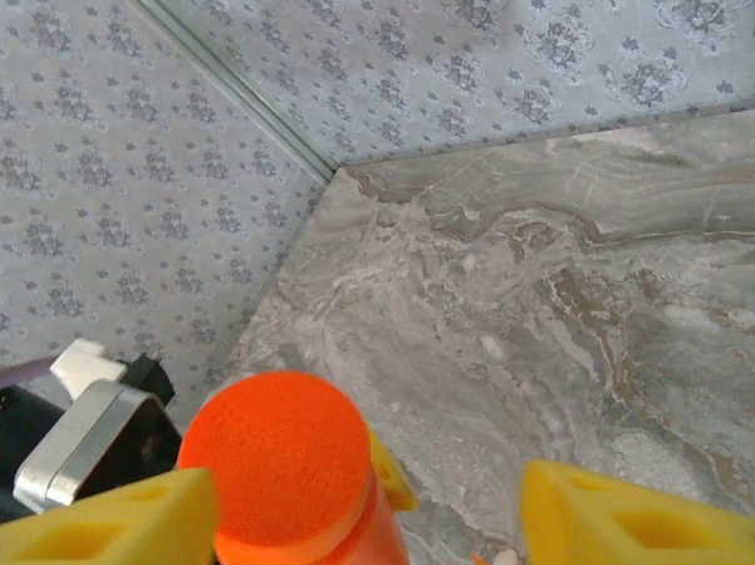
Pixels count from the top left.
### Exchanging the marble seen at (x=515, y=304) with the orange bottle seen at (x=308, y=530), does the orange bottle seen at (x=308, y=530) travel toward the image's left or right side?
Right

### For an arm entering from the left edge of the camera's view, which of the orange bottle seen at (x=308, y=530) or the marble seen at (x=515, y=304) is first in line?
The orange bottle

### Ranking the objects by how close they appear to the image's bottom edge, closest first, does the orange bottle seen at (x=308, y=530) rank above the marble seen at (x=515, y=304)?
Yes

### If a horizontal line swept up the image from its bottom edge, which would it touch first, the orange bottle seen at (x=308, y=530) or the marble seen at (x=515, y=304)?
The orange bottle

